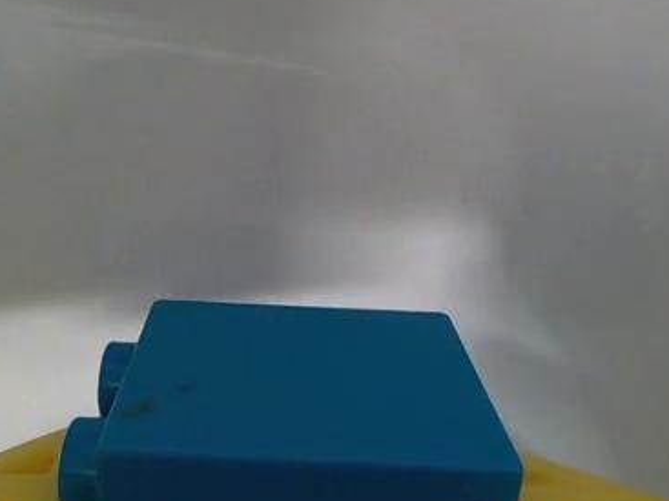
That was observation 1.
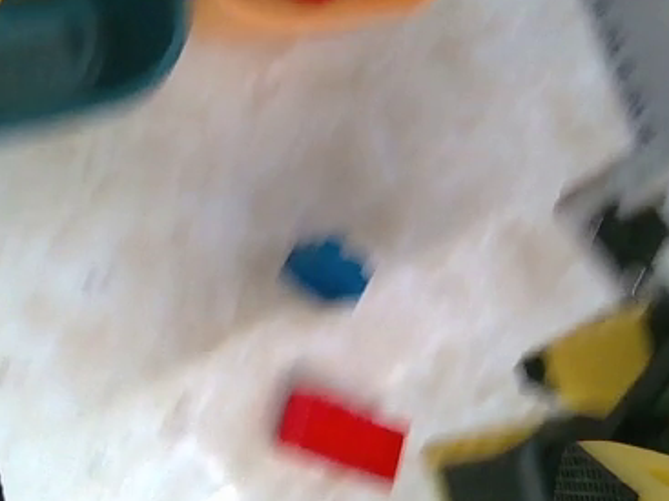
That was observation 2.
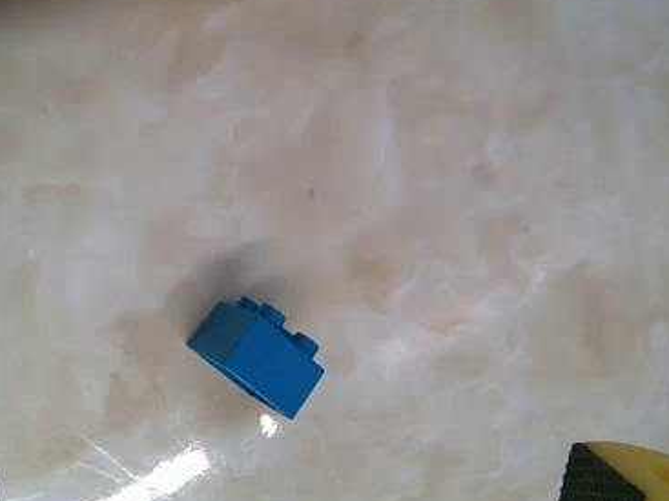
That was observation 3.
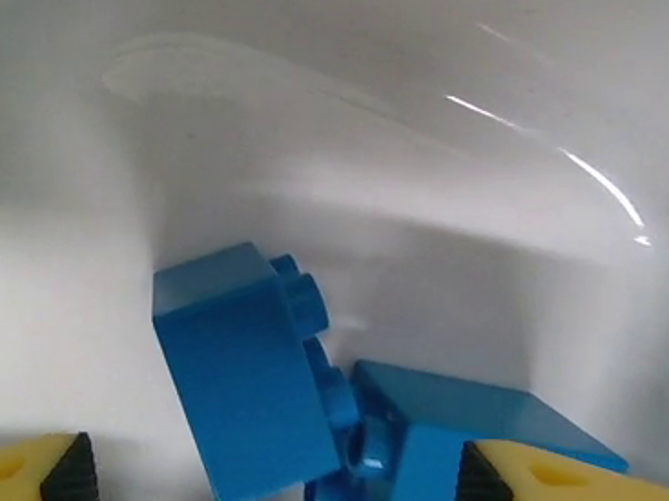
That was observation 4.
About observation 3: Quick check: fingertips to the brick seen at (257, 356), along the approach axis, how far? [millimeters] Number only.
108

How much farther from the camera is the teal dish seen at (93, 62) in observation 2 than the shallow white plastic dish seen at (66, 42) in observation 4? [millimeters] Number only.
210

